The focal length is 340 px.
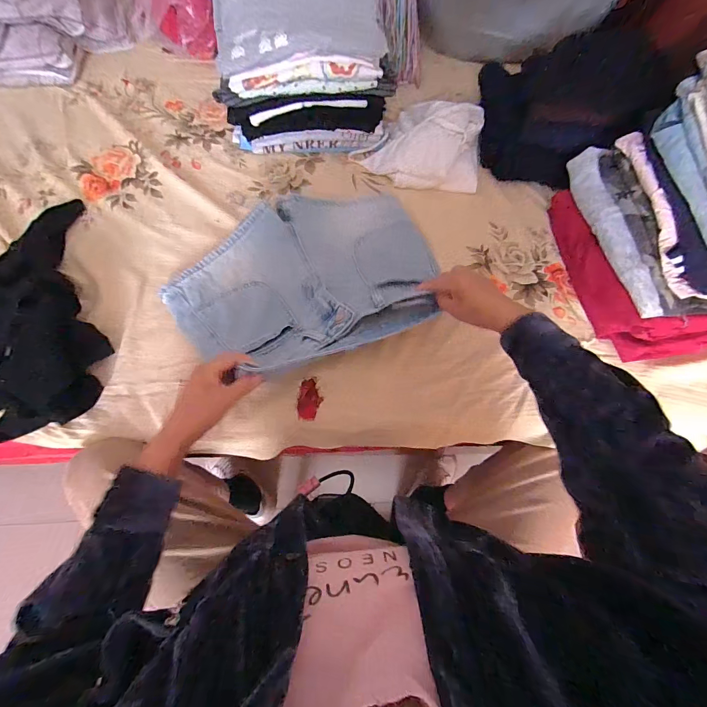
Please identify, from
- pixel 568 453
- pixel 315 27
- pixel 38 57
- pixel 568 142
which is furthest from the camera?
pixel 38 57

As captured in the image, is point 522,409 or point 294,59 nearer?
point 522,409

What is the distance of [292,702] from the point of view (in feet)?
0.52

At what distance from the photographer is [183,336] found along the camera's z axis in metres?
0.55

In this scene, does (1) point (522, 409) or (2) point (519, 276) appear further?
(2) point (519, 276)

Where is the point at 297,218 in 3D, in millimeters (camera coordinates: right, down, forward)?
(-102, -246, 614)

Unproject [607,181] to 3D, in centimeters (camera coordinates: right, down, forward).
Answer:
(43.6, -29.6, 57.7)

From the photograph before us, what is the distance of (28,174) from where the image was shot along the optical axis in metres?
0.70

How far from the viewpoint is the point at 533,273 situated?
633 mm

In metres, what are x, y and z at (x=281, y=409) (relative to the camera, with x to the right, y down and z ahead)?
(-0.111, 0.085, 0.514)

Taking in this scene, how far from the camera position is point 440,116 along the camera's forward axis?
685 millimetres

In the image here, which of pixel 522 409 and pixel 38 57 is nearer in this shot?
pixel 522 409

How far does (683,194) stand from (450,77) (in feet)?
2.24

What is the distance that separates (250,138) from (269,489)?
2.730ft

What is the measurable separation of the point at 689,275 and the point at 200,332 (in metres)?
0.72

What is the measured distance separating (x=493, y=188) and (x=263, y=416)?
662 millimetres

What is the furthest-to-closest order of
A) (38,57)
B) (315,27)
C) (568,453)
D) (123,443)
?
(38,57) → (315,27) → (123,443) → (568,453)

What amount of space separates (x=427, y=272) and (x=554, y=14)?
797mm

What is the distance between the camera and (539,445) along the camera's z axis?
516 mm

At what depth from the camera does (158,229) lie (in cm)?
64.4

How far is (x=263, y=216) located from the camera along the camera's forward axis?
22.99 inches

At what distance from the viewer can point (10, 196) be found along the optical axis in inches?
26.50

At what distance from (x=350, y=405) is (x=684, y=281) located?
20.08 inches
